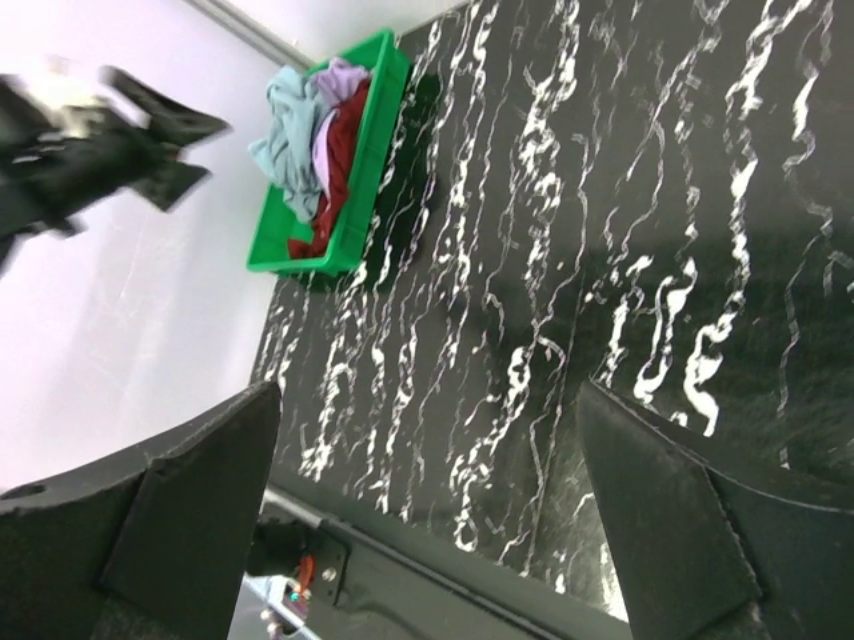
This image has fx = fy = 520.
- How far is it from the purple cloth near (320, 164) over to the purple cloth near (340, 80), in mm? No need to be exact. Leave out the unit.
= 172
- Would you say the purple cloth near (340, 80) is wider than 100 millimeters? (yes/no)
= no
